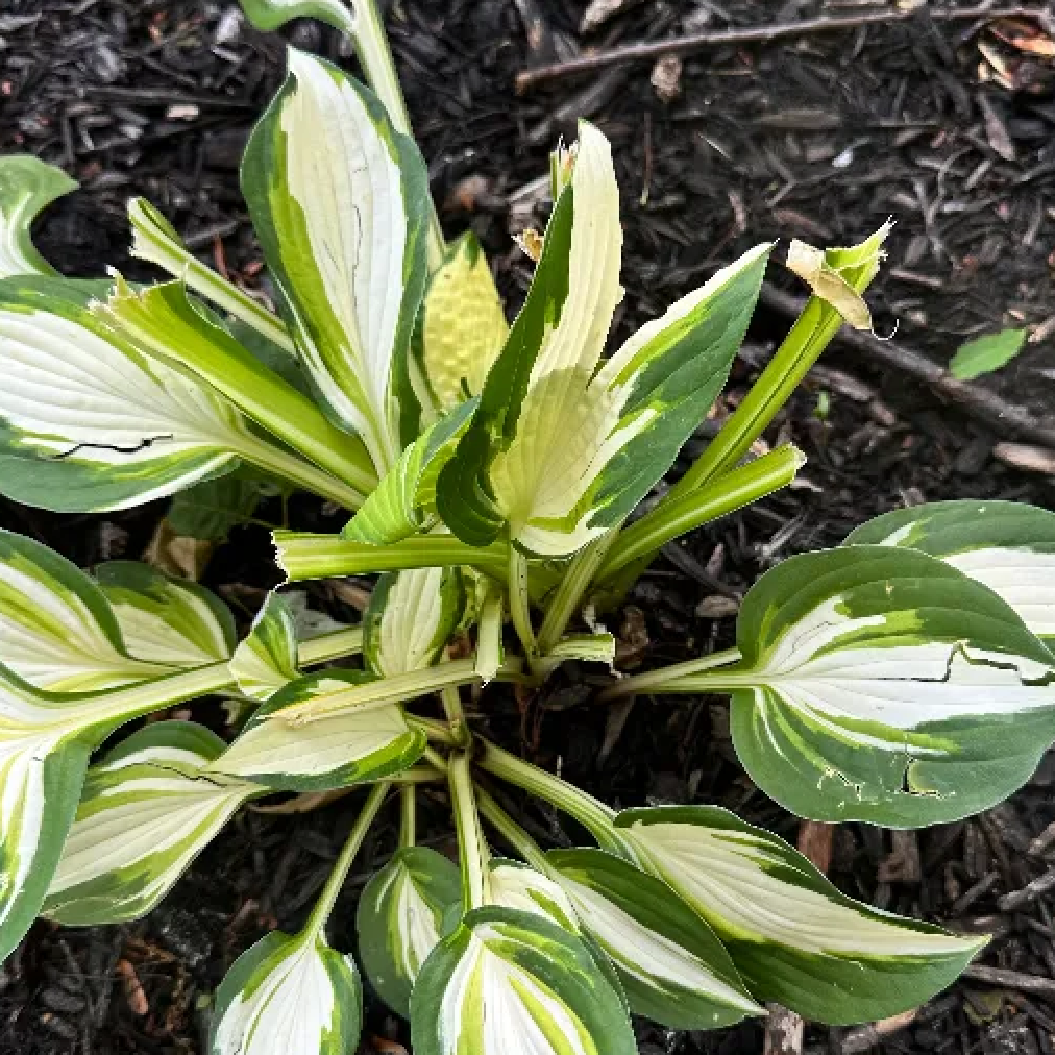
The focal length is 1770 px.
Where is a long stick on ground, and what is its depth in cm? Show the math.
Pixel: (753, 38)
Opposite edges: (516, 76), (1037, 9)
Apparent size = √((1037 - 516)² + (76 - 9)²) = 525 px
Physical size ≈ 20.8 cm
Distance = focal length × physical size / apparent size = 1770 × 20.8 / 525 = 70.1 cm
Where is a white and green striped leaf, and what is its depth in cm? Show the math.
Pixel: (574, 405)
Opposite edges: (520, 543), (607, 146)
Apparent size = √((607 - 520)² + (543 - 146)²) = 406 px
Physical size ≈ 11.1 cm
Distance = focal length × physical size / apparent size = 1770 × 11.1 / 406 = 48.4 cm
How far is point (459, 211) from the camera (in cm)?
69.9
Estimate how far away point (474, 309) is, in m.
0.614
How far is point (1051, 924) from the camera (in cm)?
64.6
